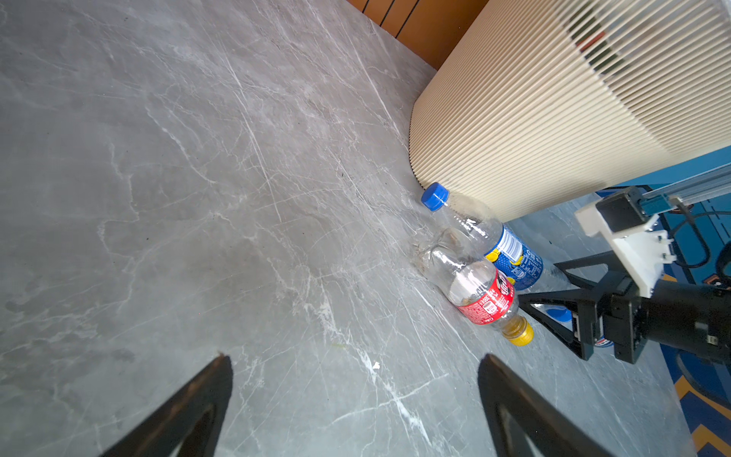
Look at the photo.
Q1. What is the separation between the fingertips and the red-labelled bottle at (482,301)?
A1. 22.0 cm

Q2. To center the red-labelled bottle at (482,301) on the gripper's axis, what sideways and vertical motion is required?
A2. right 13.5 cm, down 10.0 cm

